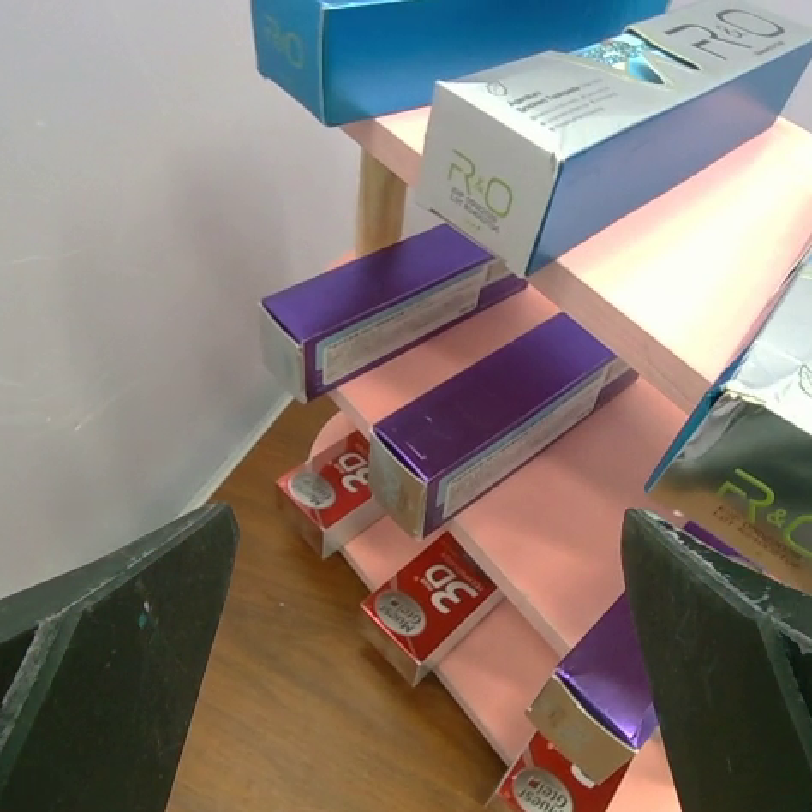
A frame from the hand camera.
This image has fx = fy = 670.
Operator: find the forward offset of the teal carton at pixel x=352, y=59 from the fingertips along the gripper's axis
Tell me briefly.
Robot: It's 16.1 centimeters.
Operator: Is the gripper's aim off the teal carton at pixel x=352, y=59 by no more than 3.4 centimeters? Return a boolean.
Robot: false
